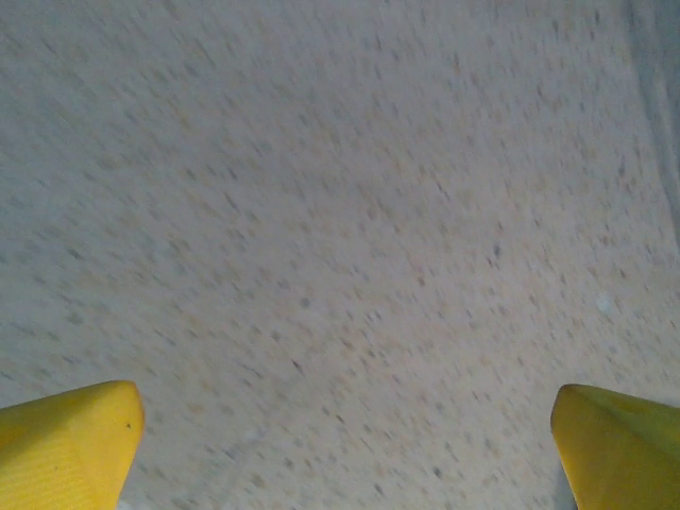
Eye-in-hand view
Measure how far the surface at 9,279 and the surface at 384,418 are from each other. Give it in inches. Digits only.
6.4
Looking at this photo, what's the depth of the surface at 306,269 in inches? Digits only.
7.1
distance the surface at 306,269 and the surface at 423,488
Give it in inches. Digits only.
4.4
